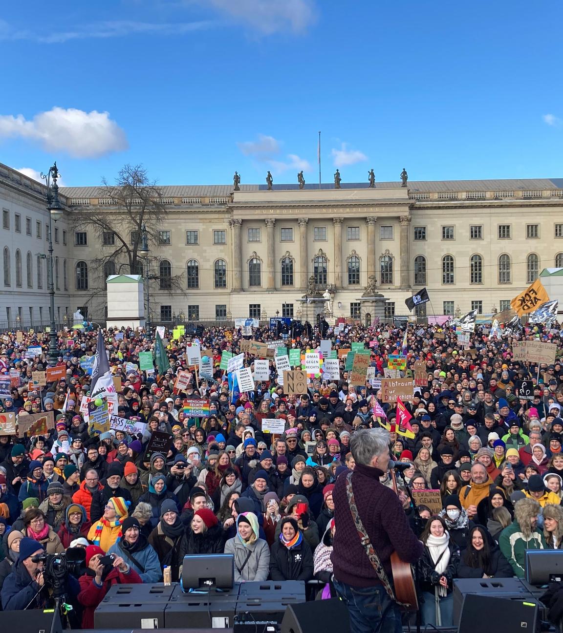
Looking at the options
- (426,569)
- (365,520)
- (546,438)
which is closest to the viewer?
(365,520)

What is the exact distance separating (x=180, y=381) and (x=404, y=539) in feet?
42.8

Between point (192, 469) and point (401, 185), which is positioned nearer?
point (192, 469)

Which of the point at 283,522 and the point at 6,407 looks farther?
the point at 6,407

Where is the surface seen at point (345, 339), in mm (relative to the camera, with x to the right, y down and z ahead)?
(3022, 1077, 30828)

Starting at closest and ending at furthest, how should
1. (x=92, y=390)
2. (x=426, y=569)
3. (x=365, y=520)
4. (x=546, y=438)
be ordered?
1. (x=365, y=520)
2. (x=426, y=569)
3. (x=546, y=438)
4. (x=92, y=390)

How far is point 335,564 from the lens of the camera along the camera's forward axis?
4.27 meters

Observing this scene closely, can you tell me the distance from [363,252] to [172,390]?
48.8m

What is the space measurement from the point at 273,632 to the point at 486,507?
4.19 m

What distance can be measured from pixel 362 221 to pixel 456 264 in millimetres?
11003

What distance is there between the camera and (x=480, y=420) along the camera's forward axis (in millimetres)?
13984

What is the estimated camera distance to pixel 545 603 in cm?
459

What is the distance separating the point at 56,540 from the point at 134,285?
33891 millimetres

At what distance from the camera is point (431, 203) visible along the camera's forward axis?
2571 inches

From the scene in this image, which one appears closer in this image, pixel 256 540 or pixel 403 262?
pixel 256 540

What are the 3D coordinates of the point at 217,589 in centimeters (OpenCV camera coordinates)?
(-48, 202, 482)

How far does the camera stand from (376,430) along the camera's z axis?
412 cm

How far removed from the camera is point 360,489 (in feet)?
13.3

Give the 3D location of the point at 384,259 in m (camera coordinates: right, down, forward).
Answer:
(10.22, -5.70, 64.62)

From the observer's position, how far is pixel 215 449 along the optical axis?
34.9 feet

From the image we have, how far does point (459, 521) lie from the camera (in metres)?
6.89

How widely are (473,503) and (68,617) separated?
4.81 m

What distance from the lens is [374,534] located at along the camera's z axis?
157 inches
